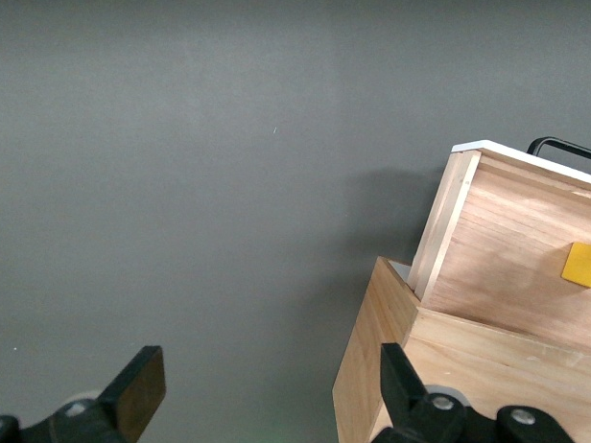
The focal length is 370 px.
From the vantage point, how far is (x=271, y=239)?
59.6 cm

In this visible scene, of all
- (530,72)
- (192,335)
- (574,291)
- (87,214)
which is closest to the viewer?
(574,291)

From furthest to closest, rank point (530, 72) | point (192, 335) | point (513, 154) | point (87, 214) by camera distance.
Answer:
point (192, 335) > point (87, 214) > point (530, 72) > point (513, 154)

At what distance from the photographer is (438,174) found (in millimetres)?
571

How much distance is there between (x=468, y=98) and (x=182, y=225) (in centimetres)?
47.7

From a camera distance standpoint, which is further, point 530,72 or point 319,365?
point 319,365

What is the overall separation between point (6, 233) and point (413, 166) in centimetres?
65.9

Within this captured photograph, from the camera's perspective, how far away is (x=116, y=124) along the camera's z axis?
0.562 meters

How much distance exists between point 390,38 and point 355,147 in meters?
0.159

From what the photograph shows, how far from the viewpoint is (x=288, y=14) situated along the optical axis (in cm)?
52.9

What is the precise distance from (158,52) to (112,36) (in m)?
0.069

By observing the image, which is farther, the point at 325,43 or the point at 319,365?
the point at 319,365

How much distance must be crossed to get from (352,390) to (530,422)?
19.08 inches

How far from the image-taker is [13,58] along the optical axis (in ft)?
1.791

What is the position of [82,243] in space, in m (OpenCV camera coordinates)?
(-0.345, 0.035, 0.601)

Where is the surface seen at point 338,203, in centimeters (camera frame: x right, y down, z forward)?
(6.7, -2.7, 58.3)

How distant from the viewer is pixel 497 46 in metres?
0.533

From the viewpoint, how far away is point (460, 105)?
550mm

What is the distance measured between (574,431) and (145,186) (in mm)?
646

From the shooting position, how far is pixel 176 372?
64.6 centimetres

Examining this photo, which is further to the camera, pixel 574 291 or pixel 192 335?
pixel 192 335

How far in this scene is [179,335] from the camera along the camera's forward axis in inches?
24.89

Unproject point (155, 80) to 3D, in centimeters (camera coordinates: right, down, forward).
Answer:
(-20.5, -20.8, 54.9)
